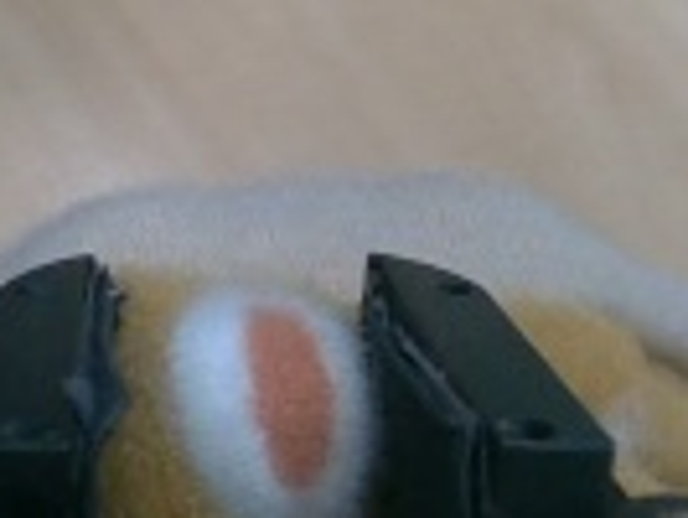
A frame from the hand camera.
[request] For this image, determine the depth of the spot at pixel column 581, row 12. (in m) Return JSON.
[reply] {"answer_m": 0.322}
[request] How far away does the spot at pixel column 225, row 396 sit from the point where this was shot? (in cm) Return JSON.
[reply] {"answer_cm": 9.6}
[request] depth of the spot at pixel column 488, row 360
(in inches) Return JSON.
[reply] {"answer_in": 3.5}
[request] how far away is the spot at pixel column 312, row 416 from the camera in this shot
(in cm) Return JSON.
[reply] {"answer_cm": 9.6}
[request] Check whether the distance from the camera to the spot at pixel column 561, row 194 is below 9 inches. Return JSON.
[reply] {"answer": false}
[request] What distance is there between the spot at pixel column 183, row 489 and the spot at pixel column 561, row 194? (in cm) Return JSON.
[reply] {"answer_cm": 20.9}
